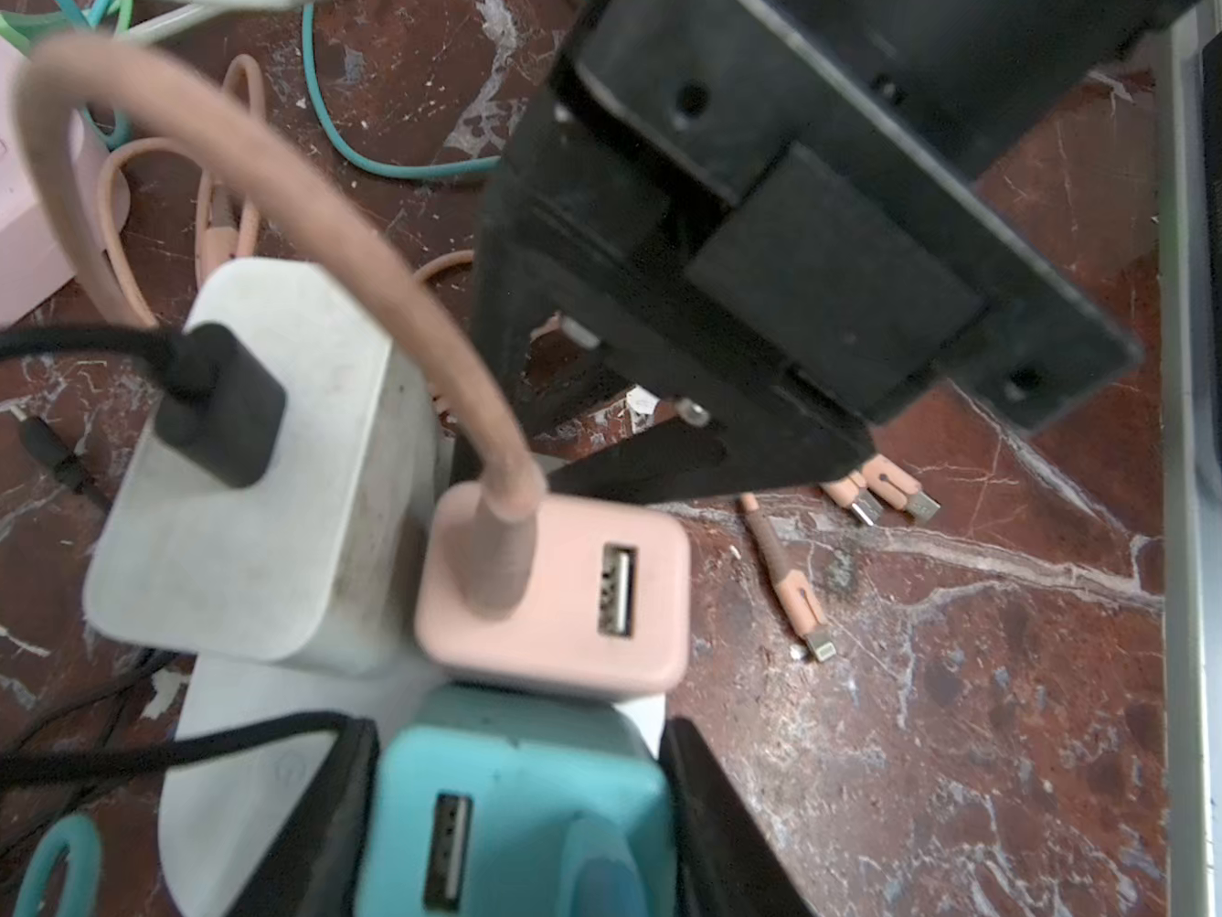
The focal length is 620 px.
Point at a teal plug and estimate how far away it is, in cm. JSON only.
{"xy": [521, 843], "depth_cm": 7.3}
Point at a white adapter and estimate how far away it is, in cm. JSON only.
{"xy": [270, 572], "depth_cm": 7.8}
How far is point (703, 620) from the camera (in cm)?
16.4
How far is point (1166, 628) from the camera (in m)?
0.170
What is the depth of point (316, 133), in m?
0.220
